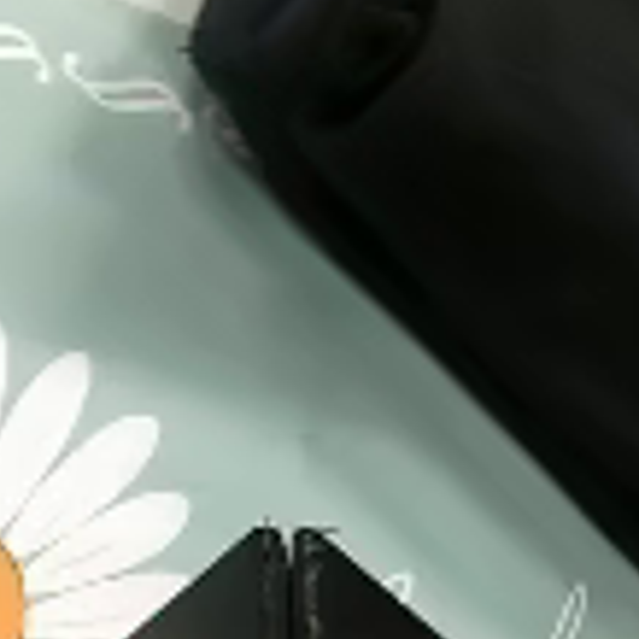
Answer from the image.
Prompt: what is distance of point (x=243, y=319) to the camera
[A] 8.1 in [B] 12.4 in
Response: B

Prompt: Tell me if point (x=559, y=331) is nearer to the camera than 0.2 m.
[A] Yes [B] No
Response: B

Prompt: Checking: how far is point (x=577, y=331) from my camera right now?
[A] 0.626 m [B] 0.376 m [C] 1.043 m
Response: B

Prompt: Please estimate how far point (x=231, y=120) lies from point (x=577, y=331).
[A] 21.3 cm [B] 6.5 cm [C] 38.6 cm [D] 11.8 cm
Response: D

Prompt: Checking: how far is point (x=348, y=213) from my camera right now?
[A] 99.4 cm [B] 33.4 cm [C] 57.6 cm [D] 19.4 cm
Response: B

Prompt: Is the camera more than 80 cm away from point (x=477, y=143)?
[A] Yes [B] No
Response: B

